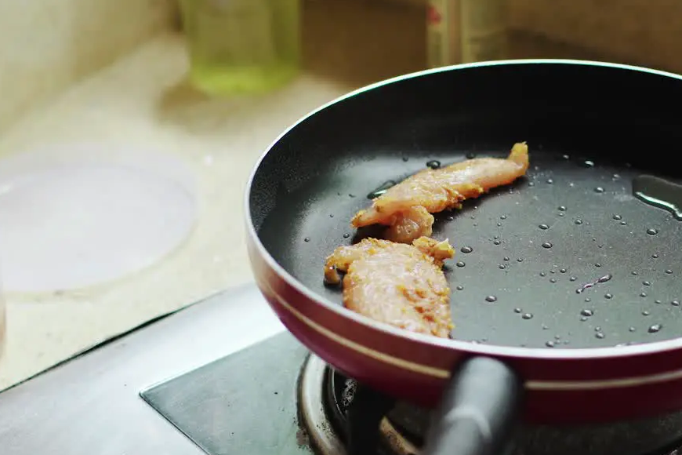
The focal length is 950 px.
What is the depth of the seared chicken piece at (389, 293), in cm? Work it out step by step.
Edges: (324, 279), (447, 279)
True span ≈ 7.6 cm
Span in the image = 447 − 324 = 123 px
Distance = focal length × true span ÷ span in the image = 950 × 7.6 ÷ 123 = 58.7 cm
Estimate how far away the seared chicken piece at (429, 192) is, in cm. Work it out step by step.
Edges: (368, 226), (520, 142)
True span ≈ 12.8 cm
Span in the image = √((520 − 368)² + (226 − 142)²) = 174 px
Distance = focal length × true span ÷ span in the image = 950 × 12.8 ÷ 174 = 69.9 cm
